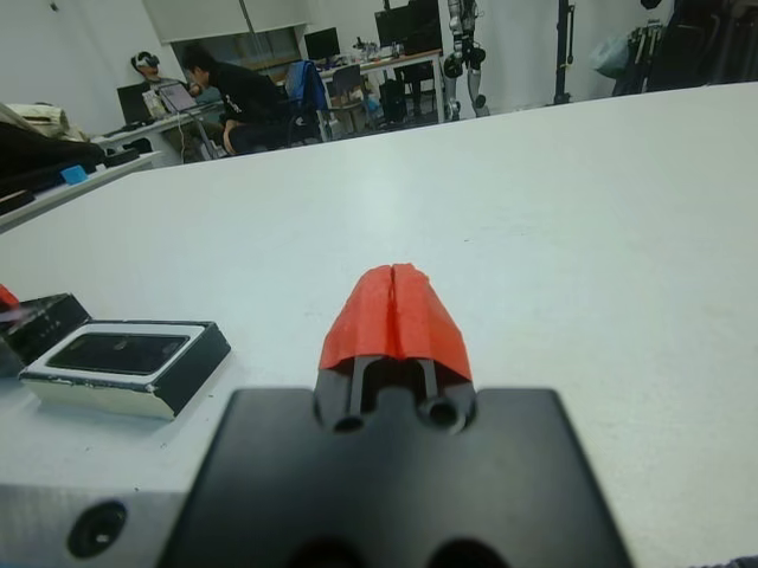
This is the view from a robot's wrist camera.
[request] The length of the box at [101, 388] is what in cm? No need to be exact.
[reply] 11 cm
